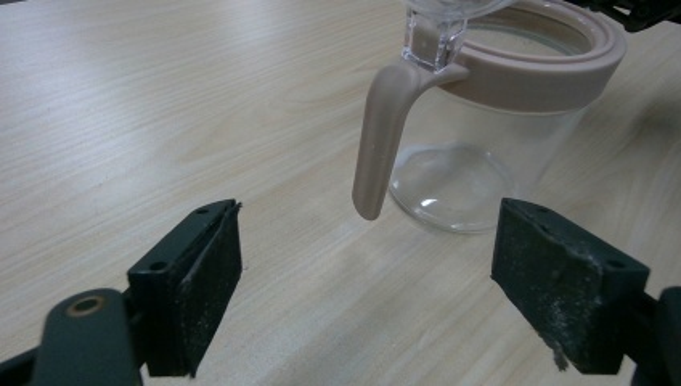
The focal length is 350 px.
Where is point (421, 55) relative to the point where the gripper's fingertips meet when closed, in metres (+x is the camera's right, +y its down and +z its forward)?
(0.017, -0.053, 0.002)

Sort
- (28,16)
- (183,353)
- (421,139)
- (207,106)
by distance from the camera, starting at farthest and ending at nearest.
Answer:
1. (28,16)
2. (207,106)
3. (421,139)
4. (183,353)

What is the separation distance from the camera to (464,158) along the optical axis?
0.514 ft

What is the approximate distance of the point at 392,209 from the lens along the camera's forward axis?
193 mm

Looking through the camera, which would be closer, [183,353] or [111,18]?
[183,353]

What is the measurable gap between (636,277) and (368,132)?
9.1cm

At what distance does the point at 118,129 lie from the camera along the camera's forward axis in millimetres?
231

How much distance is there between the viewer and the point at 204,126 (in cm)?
23.7

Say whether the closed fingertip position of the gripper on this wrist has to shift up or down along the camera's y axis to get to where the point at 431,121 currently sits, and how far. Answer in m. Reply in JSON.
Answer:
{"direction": "up", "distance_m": 0.039}

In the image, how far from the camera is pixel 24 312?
14.7 centimetres

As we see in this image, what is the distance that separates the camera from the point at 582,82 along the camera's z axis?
4.58 inches

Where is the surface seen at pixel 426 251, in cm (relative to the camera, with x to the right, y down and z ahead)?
(4.3, 2.9, 17.5)

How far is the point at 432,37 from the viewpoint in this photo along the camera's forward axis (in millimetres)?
110

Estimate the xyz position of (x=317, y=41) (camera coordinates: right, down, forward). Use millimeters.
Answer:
(-23, -147, 335)

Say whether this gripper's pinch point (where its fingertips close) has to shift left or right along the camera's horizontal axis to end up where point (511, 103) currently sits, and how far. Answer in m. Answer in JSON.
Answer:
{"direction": "right", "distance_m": 0.050}

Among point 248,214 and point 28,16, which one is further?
point 28,16

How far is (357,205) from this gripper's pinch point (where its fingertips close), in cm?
4.4

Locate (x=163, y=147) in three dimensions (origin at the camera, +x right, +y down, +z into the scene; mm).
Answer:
(-113, -29, 221)

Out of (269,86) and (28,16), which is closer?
(269,86)

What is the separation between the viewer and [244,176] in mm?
206

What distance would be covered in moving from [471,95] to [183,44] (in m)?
0.291

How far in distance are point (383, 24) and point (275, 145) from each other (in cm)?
22.6

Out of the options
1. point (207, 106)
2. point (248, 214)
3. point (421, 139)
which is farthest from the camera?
point (207, 106)

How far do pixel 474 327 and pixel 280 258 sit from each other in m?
0.093

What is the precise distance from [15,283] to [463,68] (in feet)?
0.683

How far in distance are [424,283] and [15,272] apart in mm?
188

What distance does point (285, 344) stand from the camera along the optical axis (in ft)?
0.466
